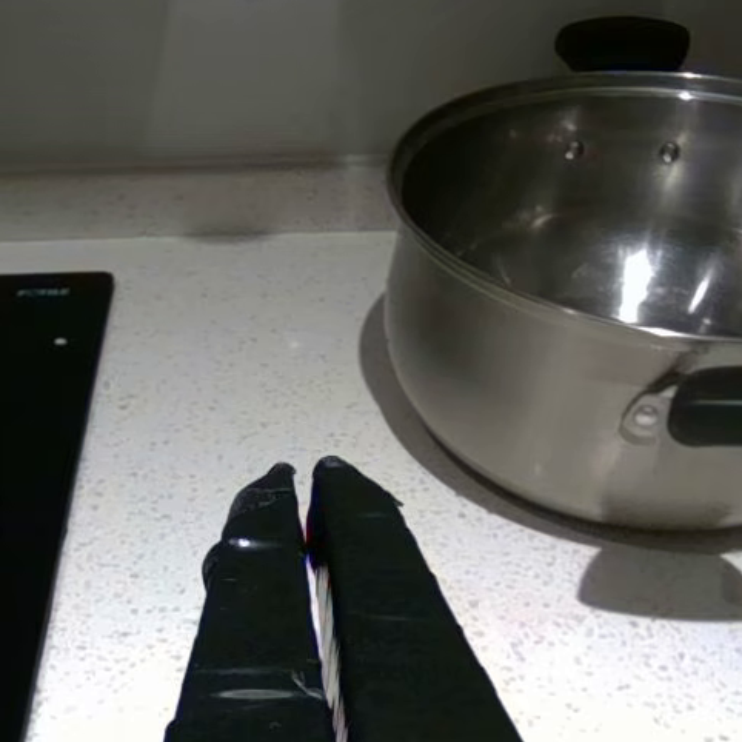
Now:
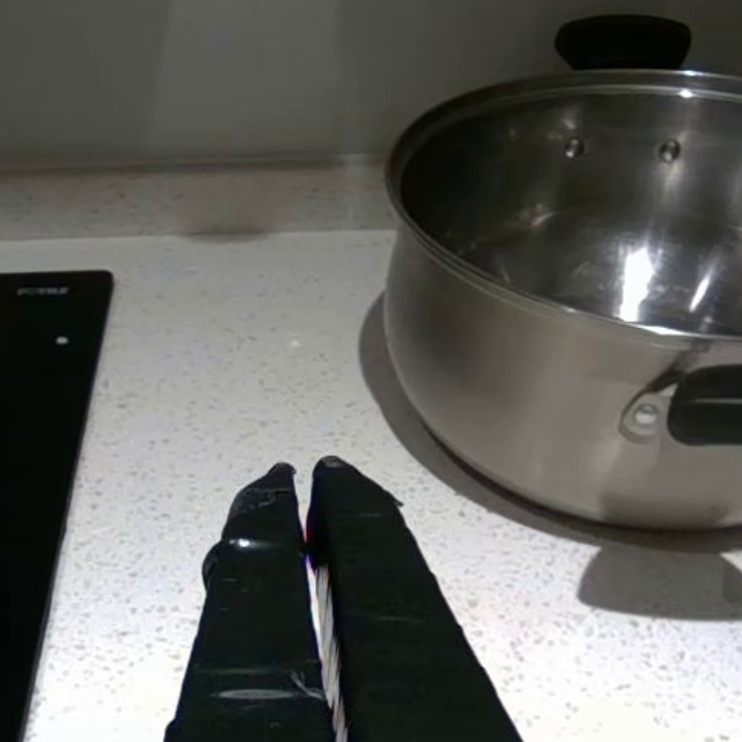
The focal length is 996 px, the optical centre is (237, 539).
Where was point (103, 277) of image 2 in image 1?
[104, 279]
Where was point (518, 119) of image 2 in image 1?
[518, 120]
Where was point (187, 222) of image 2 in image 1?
[187, 224]
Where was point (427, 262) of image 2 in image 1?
[427, 263]
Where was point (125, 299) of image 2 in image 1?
[126, 300]
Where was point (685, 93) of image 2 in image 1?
[684, 95]
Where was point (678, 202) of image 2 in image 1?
[677, 204]
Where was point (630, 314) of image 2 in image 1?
[629, 316]
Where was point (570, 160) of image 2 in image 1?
[570, 162]
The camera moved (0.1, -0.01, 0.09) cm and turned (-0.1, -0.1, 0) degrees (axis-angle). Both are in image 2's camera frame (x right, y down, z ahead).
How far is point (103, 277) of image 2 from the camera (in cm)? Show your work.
Match in image 1: (104, 279)
Lens distortion: small
With the camera's turn undone = (104, 279) rotated by (0.1, 0.1, 0) degrees = (106, 277)
Shift in x = 106 - 103 = 3 px, too small to triangulate
Depth ≈ 51.5 cm
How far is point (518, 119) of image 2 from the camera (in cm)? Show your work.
Match in image 1: (518, 120)
Lens distortion: small
With the camera's turn undone = (518, 120) rotated by (0.1, 0.1, 0) degrees = (520, 118)
Shift in x = 520 - 518 = 2 px, too small to triangulate
Depth ≈ 44.0 cm
